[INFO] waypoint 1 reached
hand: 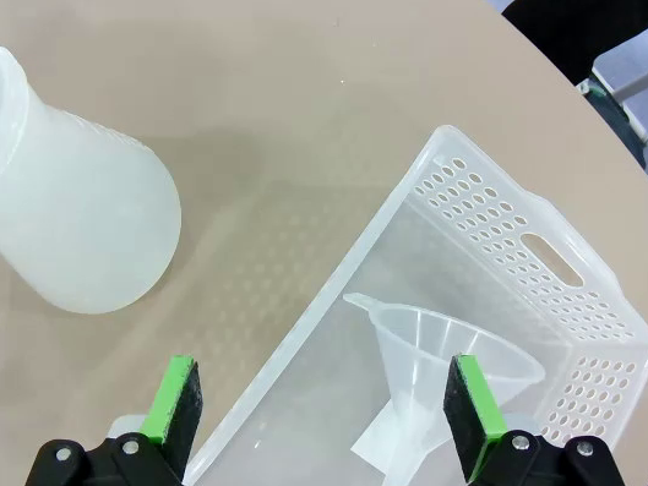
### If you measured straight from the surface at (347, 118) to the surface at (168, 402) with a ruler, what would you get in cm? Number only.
22.3

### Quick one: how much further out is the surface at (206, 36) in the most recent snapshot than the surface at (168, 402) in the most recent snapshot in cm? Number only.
16.4

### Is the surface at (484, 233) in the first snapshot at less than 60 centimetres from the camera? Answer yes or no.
yes

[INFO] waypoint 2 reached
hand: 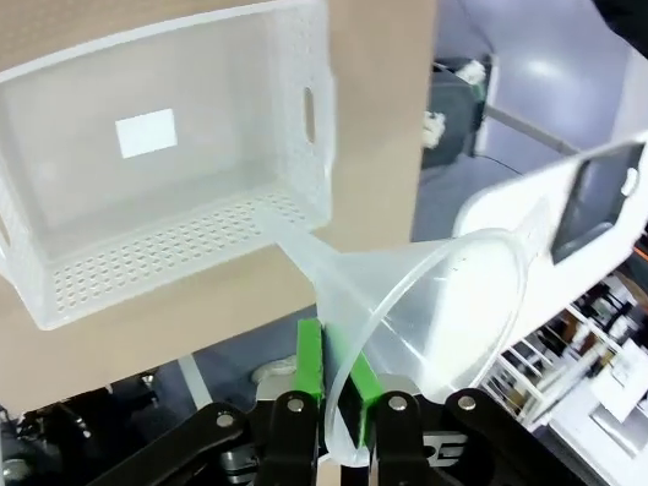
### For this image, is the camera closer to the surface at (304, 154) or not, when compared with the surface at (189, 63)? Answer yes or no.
no

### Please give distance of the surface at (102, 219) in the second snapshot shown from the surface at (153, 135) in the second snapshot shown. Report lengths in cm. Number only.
9.4

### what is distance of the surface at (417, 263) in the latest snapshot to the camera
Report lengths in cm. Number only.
13.0

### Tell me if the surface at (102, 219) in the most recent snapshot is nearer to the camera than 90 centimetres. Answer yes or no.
yes

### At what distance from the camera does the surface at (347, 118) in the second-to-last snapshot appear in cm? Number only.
28.4

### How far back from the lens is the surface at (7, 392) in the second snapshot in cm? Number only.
40.5

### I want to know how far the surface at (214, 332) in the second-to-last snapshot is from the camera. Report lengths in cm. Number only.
25.1

